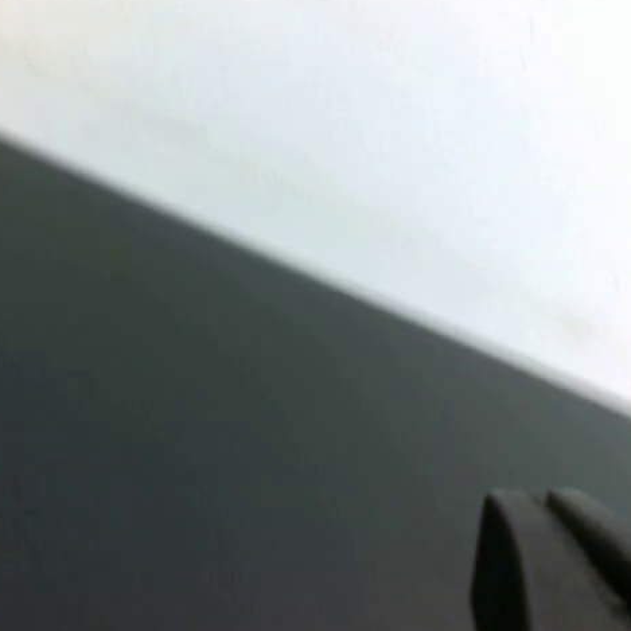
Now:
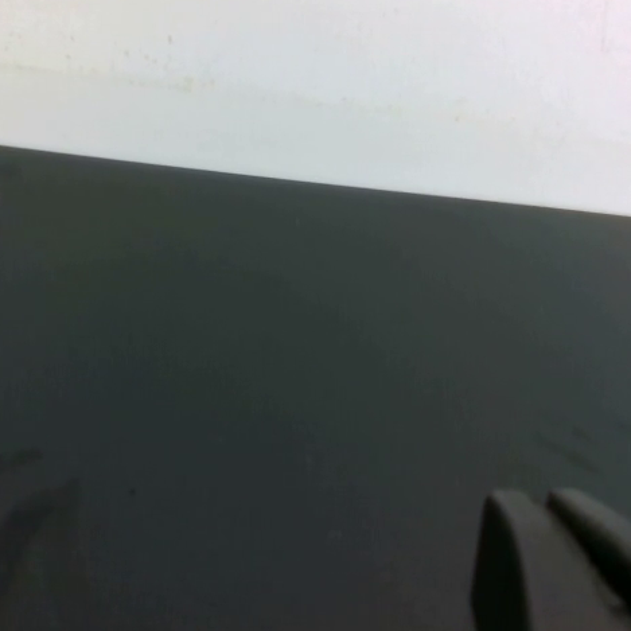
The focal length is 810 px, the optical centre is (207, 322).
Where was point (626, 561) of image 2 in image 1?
on the gripper
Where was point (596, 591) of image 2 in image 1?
on the gripper
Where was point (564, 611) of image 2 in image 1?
on the gripper
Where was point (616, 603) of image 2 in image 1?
on the gripper
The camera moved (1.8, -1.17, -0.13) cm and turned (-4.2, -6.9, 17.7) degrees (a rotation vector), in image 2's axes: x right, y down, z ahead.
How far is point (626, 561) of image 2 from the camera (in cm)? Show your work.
In image 1: it moves with the camera, so can't triangulate
Depth by eye ≈ 9.1 cm
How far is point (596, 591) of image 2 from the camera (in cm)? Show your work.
In image 1: it moves with the camera, so can't triangulate
Depth by eye ≈ 8.4 cm
